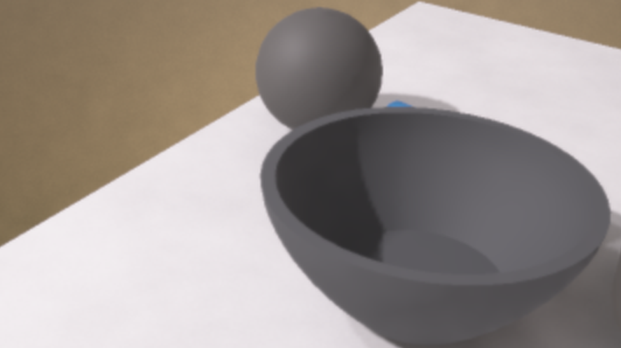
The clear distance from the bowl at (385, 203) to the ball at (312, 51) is 0.035 m.
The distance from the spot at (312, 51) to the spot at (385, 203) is 0.060 m.
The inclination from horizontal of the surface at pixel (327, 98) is 90 deg.
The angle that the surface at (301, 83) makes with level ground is 78 deg.
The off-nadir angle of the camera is 60 deg.
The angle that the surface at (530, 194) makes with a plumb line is 29 deg.
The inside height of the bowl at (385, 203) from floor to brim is 0.028 m.
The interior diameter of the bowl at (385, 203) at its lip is 0.076 m.
